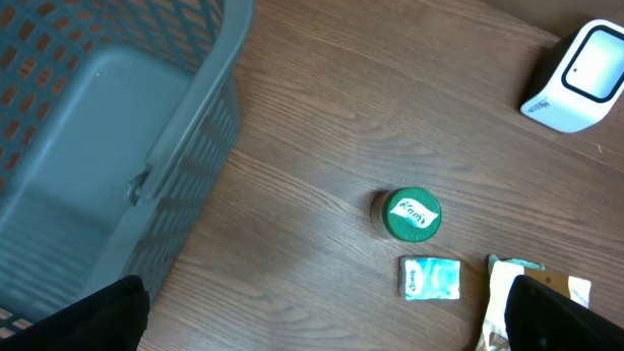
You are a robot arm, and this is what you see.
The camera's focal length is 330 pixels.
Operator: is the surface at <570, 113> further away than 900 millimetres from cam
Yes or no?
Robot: no
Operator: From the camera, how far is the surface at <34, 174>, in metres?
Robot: 0.425 metres or so.
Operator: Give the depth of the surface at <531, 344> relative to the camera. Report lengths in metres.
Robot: I'd say 0.082 metres.
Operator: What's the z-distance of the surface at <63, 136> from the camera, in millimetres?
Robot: Estimated at 434 millimetres.
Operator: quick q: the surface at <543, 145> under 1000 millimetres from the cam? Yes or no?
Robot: yes
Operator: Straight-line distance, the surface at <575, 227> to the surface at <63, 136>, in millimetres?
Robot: Close to 731 millimetres.
